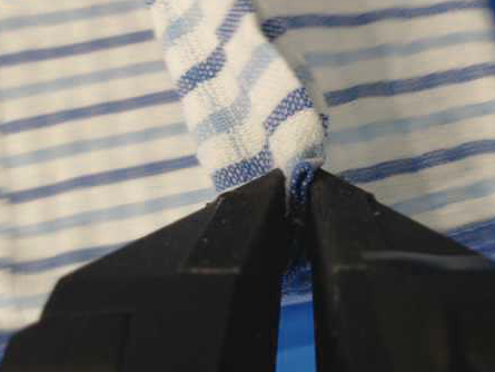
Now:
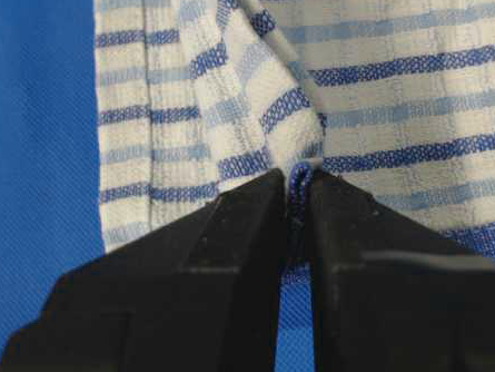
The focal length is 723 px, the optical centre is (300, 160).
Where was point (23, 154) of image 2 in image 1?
out of view
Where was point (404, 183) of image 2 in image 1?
hidden
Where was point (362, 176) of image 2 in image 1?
hidden
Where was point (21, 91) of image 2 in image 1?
out of view
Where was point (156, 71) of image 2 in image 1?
[11, 156]
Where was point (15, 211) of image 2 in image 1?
out of view
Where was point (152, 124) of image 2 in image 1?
[9, 204]
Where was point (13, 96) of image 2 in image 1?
out of view
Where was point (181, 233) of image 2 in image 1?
on the gripper
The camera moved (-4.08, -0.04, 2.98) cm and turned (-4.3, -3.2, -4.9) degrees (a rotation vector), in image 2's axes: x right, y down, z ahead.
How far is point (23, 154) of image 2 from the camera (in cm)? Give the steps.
In image 1: out of view, so can't triangulate
Depth ≈ 23.9 cm
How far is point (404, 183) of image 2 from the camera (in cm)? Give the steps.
In image 1: hidden, so can't triangulate
Depth ≈ 21.2 cm
